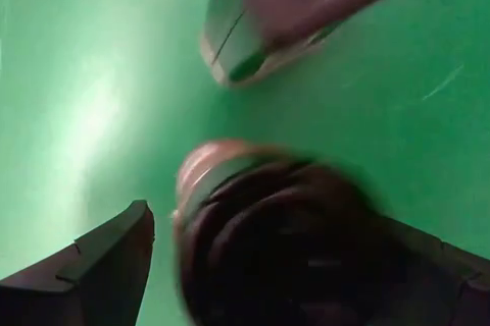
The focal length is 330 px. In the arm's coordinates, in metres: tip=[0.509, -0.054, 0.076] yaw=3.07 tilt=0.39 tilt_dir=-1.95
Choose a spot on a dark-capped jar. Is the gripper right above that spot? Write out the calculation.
Dark-capped jar: pixel (266, 243)
Where the gripper would land: (244, 217)
Error right in the picture ≈ -0.003 m
Error up in the picture ≈ -0.001 m
Picture right, in the arm's axes = (cos(yaw), sin(yaw)) = (cos(3.07), sin(3.07)) = (-0.997, 0.072)
Picture up, in the arm's axes = (-sin(yaw), cos(yaw)) = (-0.072, -0.997)
Move = error right × picture right + error up × picture up = -0.003 × (-0.997, 0.072) + (-0.001) × (-0.072, -0.997) = (0.003, 0.001) m
Goal = tip + move = (0.509, -0.054) + (0.003, 0.001) = (0.512, -0.053) m
Length of the move = √(0.003² + 0.001²) = 0.003 m
Lined up (within 0.02 m)? 0.003 < 0.02, so yes
